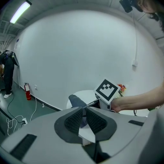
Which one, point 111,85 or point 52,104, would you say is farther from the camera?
point 52,104

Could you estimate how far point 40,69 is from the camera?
30.20 inches

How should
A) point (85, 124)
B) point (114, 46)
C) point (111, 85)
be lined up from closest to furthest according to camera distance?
point (111, 85) < point (85, 124) < point (114, 46)

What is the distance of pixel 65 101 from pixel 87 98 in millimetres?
584

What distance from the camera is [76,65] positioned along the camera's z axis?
66.3 cm

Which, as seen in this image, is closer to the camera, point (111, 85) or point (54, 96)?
point (111, 85)

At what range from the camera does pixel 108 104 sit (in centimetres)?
12.4

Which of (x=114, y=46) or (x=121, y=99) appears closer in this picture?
(x=121, y=99)

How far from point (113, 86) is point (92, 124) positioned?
11.7cm

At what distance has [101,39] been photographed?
0.52 meters

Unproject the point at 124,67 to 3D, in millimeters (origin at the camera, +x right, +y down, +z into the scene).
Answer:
(636, -222, 562)

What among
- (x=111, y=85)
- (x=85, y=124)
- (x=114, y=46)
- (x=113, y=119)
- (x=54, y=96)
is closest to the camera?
(x=113, y=119)

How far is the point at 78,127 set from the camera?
0.269 feet

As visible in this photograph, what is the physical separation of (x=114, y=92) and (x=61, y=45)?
2.892ft

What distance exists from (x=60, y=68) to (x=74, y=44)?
0.41 m

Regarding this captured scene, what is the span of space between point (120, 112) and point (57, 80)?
92.2 centimetres

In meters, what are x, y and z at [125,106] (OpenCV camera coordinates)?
(0.150, 0.086, 0.121)

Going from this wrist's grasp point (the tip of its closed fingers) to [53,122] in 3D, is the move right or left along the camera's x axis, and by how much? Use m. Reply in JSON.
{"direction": "left", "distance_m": 0.049}

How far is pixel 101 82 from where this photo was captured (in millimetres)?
150

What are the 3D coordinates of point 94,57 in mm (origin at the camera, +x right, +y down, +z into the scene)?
(165, -333, 603)

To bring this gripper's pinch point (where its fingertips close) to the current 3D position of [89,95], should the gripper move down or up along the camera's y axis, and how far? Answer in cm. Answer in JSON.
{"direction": "down", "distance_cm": 8.7}

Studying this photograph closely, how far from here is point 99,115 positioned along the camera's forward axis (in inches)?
2.66

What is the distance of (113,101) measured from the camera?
0.14m

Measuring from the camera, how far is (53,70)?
73.2 cm

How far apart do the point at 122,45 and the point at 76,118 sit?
96.8cm

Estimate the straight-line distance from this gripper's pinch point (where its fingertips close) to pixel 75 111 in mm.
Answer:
34

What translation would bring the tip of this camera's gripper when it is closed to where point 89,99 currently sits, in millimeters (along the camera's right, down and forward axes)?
(58, 107, 311)
